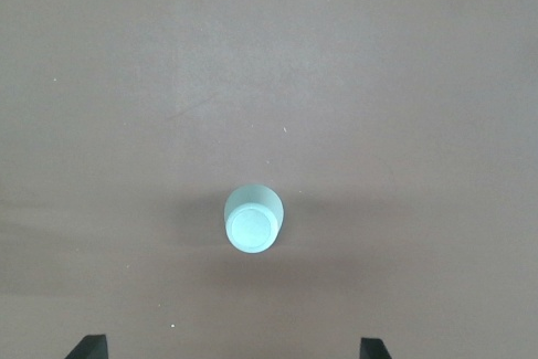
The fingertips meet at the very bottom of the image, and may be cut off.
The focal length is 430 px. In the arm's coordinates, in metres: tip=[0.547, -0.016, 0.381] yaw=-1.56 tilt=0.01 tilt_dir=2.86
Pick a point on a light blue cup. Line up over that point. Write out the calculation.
Light blue cup: pixel (253, 207)
Spot straight below the gripper: (255, 212)
Offset right in the image ≈ -0.001 m
Offset up in the image ≈ 0.006 m
Image right, in the arm's axes = (cos(yaw), sin(yaw)) = (cos(-1.56), sin(-1.56)) = (0.011, -1.000)
Image up, in the arm's axes = (-sin(yaw), cos(yaw)) = (1.000, 0.011)
Move = offset right × image right + offset up × image up = -0.001 × (0.011, -1.000) + 0.006 × (1.000, 0.011) = (0.006, 0.001) m
New position = tip + move = (0.547, -0.016) + (0.006, 0.001) = (0.553, -0.015) m
Distance to move = √(0.006² + 0.001²) = 0.006 m
Lined up before moving (within 0.02 m)? 0.006 < 0.02, so yes
